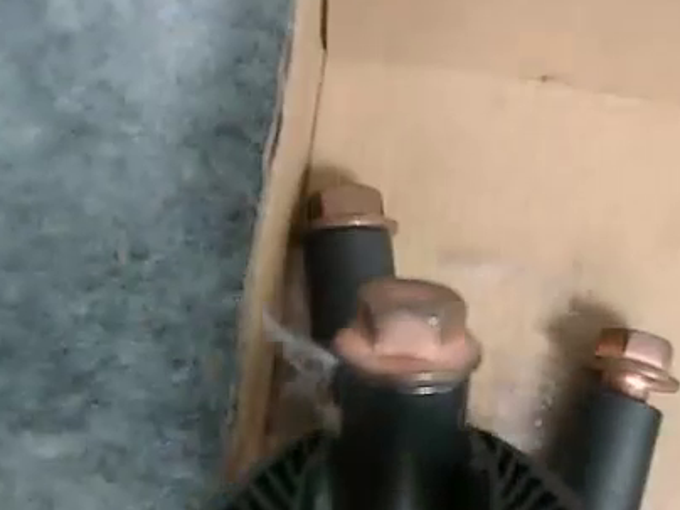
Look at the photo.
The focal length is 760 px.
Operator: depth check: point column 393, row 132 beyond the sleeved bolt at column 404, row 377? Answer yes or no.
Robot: yes
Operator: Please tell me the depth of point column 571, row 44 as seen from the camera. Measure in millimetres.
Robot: Estimated at 161 mm.
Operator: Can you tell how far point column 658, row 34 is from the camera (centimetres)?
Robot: About 15.3 cm.
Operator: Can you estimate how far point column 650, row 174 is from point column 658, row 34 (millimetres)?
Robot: It's about 33 mm.
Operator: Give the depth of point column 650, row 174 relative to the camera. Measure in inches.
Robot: 6.8 in from the camera.
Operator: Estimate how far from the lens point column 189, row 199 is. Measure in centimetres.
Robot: The camera is 17.0 cm from point column 189, row 199.
